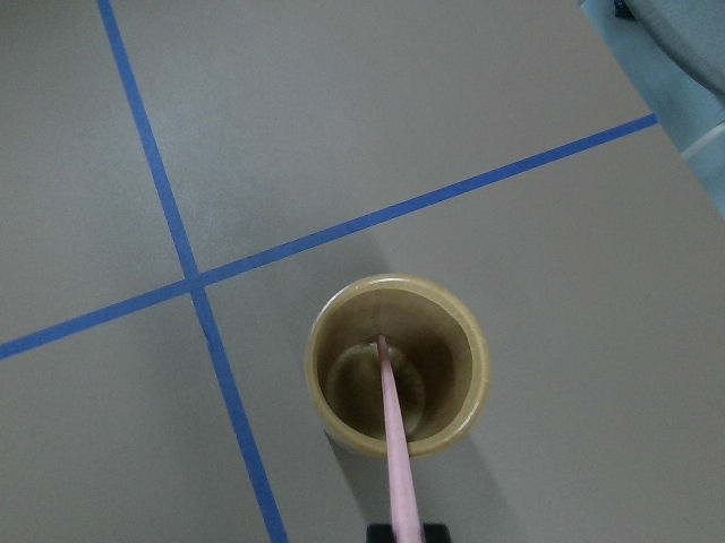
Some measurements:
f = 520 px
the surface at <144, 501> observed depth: 31.9 centimetres
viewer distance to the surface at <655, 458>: 34.8 centimetres
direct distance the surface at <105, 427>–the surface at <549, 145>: 38.4 centimetres
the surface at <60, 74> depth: 41.5 centimetres
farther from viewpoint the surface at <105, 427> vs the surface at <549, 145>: the surface at <549, 145>
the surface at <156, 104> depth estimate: 41.2 centimetres
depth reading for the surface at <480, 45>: 45.3 centimetres
